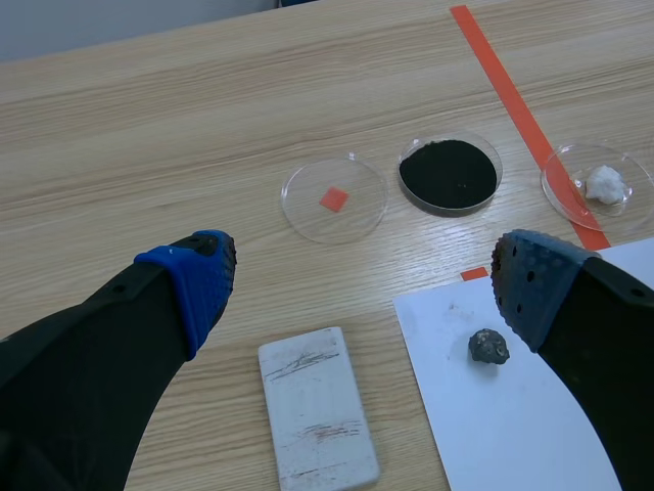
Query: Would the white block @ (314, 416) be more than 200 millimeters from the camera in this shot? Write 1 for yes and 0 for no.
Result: 1
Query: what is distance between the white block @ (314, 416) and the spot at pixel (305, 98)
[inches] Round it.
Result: 12 inches or so.
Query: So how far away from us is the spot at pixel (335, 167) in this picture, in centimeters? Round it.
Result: It's roughly 37 centimeters from the lens.
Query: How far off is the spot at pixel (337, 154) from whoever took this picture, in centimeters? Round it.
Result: Estimated at 37 centimeters.
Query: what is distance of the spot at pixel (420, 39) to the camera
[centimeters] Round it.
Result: It's roughly 44 centimeters from the lens.
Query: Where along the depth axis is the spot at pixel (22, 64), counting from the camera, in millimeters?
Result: 471 millimeters, roughly.
